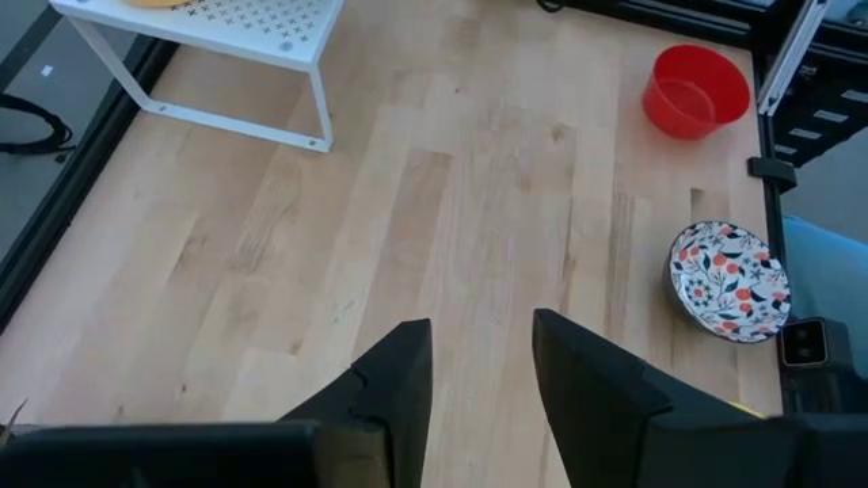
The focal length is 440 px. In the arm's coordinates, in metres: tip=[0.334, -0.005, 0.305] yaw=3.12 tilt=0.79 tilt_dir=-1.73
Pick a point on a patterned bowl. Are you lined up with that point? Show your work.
Patterned bowl: at (724, 275)
Where the gripper would land, going straight down: (405, 414)
Gap right in the picture ≈ 0.325 m
Gap up in the picture ≈ 0.134 m
Picture right, in the arm's axes = (cos(yaw), sin(yaw)) = (cos(3.12), sin(3.12)) = (-1.000, 0.022)
Picture up, in the arm's axes = (-sin(yaw), cos(yaw)) = (-0.022, -1.000)
Move = gap right · picture right + gap up · picture up = 0.325 · (-1.000, 0.022) + 0.134 · (-0.022, -1.000) = (-0.328, -0.127) m
Target = tip + move = (0.334, -0.005) + (-0.328, -0.127) = (0.006, -0.132) m
Length of the move = √((-0.328)² + (-0.127)²) = 0.352 m
Lined up (within 0.02 m)? 0.352 ≥ 0.02, so no
